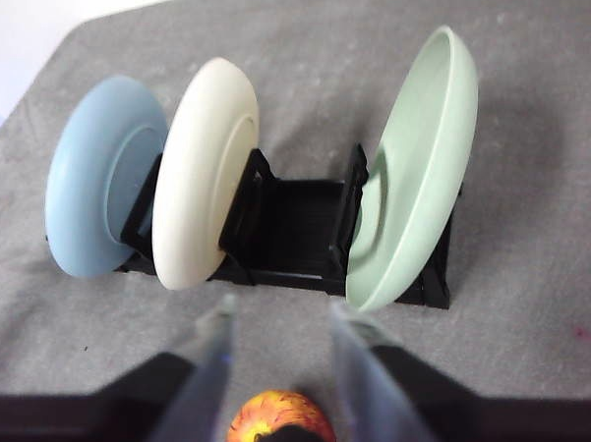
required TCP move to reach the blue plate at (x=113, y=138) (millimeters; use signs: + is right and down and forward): (-143, -5, 263)
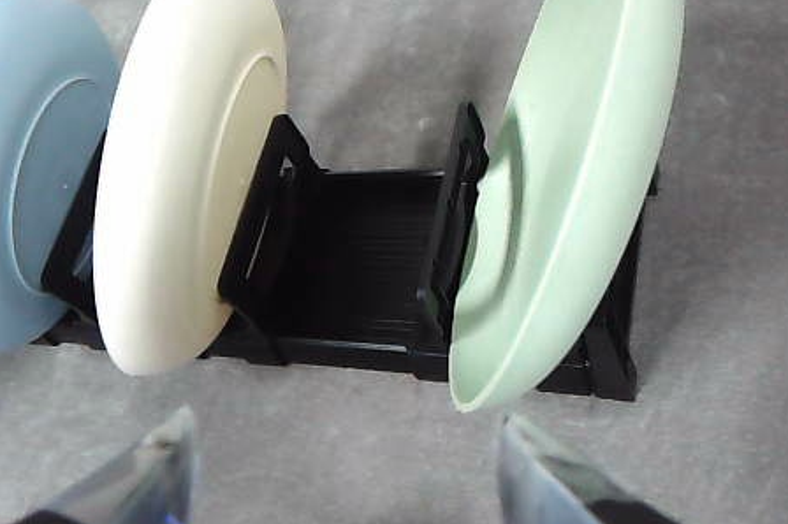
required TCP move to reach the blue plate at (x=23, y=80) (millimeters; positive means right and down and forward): (-149, -27, 262)
